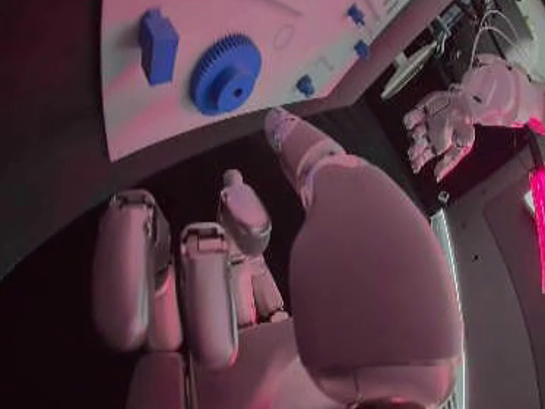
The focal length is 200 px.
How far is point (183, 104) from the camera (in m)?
0.14
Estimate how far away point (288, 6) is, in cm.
13.1
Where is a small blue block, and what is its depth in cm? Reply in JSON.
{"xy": [157, 37], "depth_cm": 6.3}
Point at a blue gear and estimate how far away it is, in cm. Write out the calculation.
Pixel: (225, 75)
Edge pixels: (196, 105), (254, 47)
Size in pixels = sqrt((254 - 196)^2 + (105 - 47)^2) = 82 px
Physical size: about 5.8 cm
Distance from the camera = focal length * physical size / size in pixels = 200 * 5.8 / 82 = 14.1 cm
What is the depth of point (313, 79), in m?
0.29
